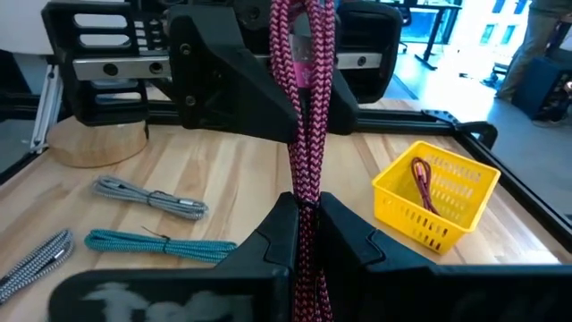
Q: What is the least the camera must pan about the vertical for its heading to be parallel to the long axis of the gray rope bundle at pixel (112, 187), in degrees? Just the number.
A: 74
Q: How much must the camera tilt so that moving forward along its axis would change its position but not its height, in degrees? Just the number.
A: 34
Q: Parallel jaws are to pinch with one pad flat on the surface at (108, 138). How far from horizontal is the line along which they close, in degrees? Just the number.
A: 86
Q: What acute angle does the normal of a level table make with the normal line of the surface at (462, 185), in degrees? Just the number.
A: 64
